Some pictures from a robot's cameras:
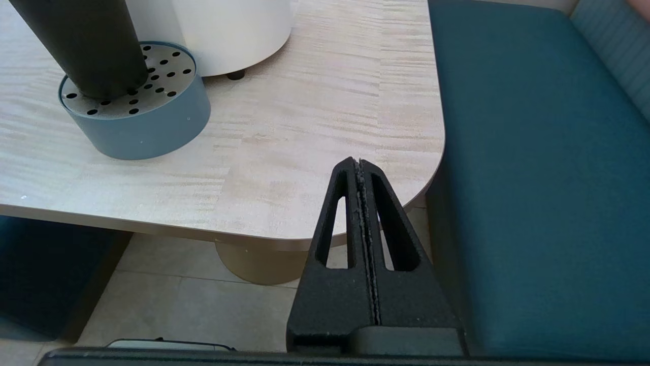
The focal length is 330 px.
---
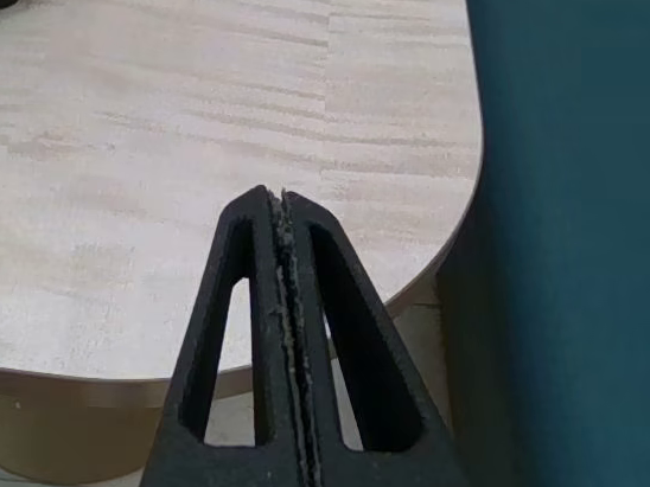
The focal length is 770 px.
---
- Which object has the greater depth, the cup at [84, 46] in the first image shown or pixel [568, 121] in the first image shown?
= pixel [568, 121] in the first image shown
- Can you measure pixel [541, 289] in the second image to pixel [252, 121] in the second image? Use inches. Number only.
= 17.2
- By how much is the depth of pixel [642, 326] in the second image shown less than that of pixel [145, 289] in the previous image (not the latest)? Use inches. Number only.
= 8.1
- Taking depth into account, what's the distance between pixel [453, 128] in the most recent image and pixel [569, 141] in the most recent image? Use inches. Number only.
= 19.6
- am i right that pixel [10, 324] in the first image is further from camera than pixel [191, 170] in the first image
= Yes
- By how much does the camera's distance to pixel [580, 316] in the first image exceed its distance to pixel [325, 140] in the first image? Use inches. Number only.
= 7.8
